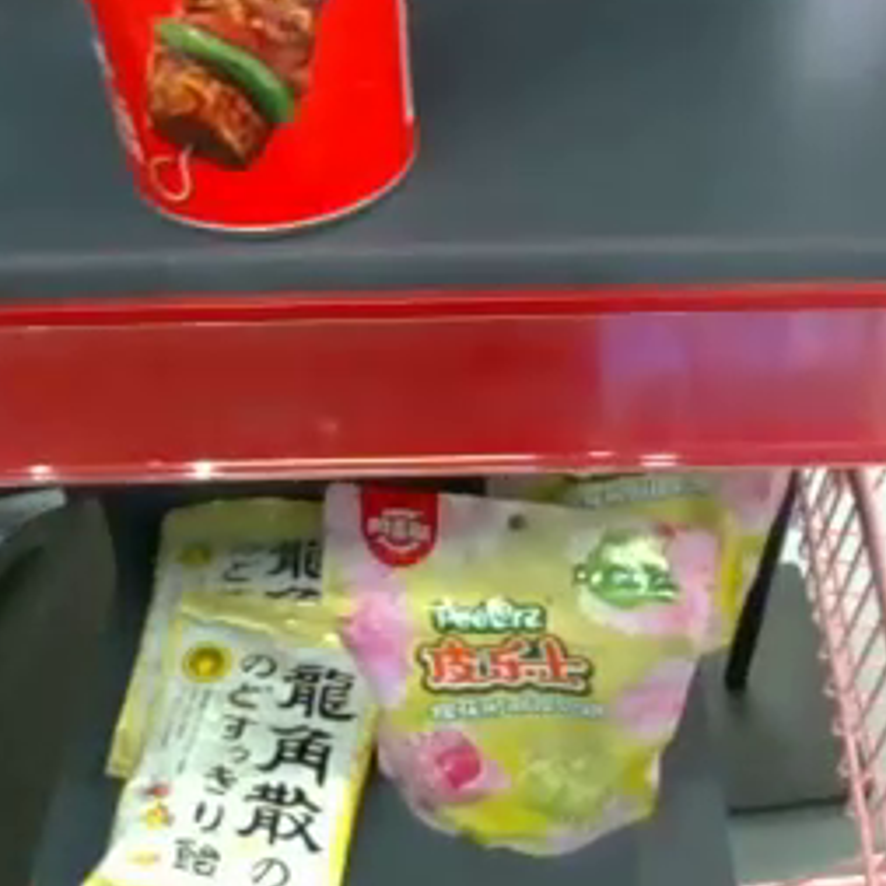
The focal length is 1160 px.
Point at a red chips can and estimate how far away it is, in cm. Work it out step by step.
Location: (246, 33)
Opposite edges: (110, 89), (407, 89)
Size in the image = 407 − 110 = 297 px
Actual size ≈ 5.8 cm
Distance from the camera = focal length × actual size ÷ size in the image = 1160 × 5.8 ÷ 297 = 22.7 cm
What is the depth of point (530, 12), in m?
0.30
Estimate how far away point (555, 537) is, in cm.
49.4
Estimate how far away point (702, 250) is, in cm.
23.4
